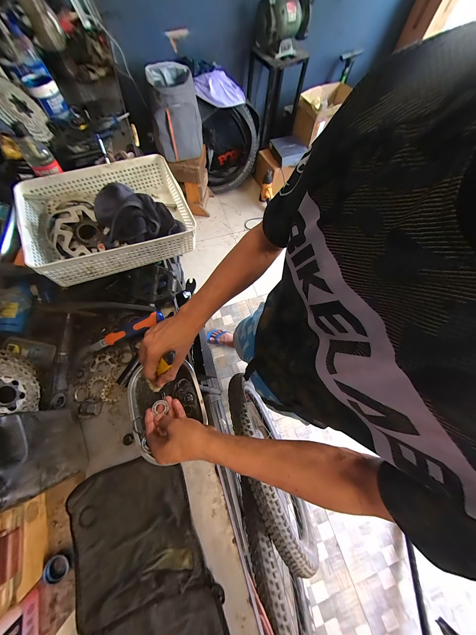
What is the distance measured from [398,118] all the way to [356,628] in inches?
71.90

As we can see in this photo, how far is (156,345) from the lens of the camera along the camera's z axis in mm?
373

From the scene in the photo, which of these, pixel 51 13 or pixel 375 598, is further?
pixel 375 598

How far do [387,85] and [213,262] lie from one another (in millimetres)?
1410

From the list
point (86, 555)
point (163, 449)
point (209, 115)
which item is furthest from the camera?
point (209, 115)

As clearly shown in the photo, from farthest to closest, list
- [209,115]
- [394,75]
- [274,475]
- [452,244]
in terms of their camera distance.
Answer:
[209,115]
[274,475]
[394,75]
[452,244]

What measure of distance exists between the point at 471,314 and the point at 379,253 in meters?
0.07

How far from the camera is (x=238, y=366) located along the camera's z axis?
4.386 feet

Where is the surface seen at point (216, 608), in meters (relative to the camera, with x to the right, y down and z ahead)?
(-0.037, 0.507, 0.366)

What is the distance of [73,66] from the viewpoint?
2.775ft

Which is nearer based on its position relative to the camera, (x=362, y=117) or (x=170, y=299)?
(x=362, y=117)

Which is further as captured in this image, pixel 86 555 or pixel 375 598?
pixel 375 598

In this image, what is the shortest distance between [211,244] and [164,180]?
3.583 feet

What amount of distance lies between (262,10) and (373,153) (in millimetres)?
2037

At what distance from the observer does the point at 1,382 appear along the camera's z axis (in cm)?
38.1

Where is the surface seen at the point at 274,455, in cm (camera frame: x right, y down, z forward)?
(5.7, 21.4, 32.5)

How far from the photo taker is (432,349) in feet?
0.47

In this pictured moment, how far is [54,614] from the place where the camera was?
360mm

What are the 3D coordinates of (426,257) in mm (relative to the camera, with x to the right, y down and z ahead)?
(123, -39, 137)

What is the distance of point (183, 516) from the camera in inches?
16.27

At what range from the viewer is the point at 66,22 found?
0.91m

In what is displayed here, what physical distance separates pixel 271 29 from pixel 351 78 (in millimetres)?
871

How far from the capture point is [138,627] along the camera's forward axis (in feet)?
1.18
